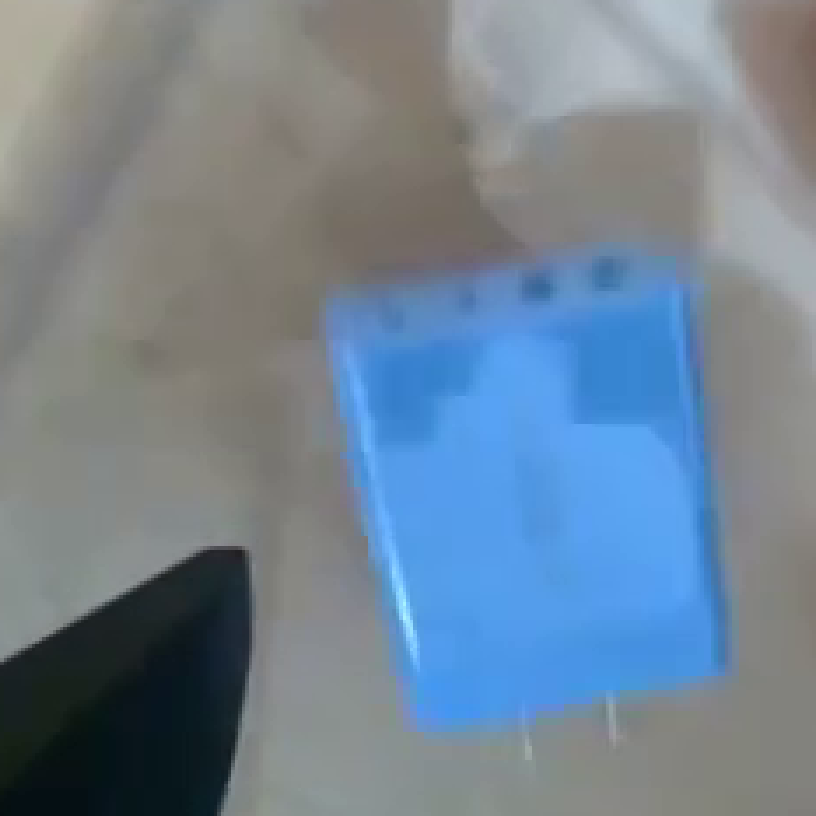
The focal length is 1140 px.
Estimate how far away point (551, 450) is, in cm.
13.8
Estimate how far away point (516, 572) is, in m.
0.142
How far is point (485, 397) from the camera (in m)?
0.134
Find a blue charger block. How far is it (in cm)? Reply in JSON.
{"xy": [516, 372], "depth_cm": 13.4}
